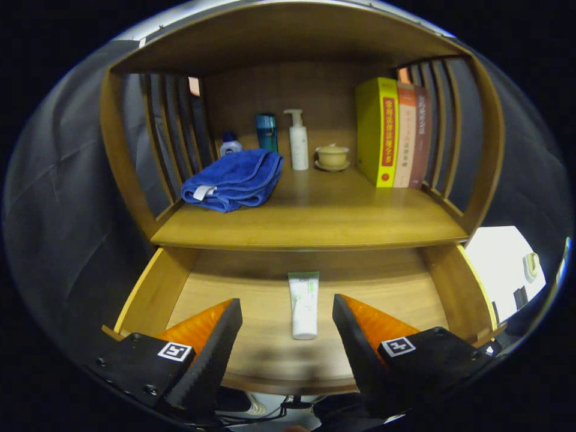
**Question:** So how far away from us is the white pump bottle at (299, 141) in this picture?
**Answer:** 50.1 cm

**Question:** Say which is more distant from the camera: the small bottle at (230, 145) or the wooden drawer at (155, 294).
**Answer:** The small bottle

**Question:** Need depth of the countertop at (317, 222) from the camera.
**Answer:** 30.4 cm

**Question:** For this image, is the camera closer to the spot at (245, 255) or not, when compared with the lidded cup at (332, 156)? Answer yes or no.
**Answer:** Yes

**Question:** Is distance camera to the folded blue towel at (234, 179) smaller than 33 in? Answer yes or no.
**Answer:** Yes

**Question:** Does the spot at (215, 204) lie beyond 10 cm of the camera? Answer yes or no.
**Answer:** Yes

